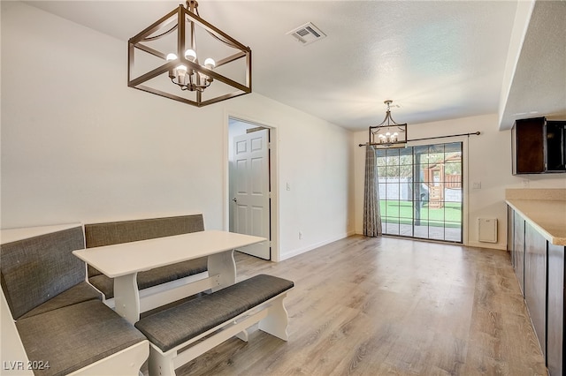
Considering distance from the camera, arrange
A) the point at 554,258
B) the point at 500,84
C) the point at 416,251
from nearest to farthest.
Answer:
1. the point at 554,258
2. the point at 500,84
3. the point at 416,251

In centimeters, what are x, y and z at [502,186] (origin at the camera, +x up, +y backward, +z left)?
(2, -469, -387)

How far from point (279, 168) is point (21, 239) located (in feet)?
9.83

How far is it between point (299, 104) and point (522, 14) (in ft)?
9.20

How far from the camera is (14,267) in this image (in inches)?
58.8

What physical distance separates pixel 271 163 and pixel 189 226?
1738 mm

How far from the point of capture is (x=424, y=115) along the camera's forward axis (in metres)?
4.82

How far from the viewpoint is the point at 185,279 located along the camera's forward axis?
8.48 feet

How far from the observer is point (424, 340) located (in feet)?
6.58

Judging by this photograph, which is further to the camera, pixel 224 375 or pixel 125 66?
pixel 125 66

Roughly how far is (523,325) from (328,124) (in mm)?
4116

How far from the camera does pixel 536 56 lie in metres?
1.89

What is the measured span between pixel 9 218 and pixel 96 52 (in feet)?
4.82

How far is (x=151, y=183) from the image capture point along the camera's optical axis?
2617 millimetres

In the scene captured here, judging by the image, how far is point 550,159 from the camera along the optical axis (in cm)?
383

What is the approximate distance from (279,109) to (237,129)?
3.76 feet

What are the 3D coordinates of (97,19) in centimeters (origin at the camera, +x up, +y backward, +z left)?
(134, -211, 147)

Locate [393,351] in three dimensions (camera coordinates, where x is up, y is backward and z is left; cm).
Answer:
(-116, -188, -78)

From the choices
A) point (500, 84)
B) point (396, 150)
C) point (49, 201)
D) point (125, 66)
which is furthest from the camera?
point (396, 150)

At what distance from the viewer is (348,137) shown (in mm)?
6133

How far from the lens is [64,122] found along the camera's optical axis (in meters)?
2.10

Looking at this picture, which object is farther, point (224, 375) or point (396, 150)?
point (396, 150)
